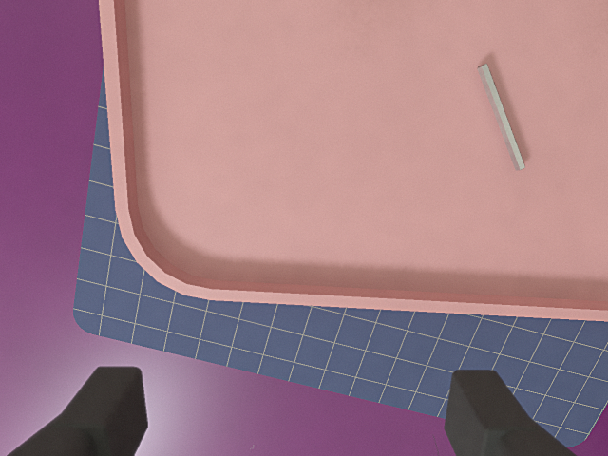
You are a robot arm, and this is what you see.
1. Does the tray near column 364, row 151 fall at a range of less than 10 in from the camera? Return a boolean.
True
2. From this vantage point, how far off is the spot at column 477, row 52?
6.1 in
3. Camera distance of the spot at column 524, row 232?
6.9 in
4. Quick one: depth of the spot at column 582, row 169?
6.6 in
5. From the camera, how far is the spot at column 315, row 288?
7.1 in
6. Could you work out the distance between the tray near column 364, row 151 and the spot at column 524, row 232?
3.2 in
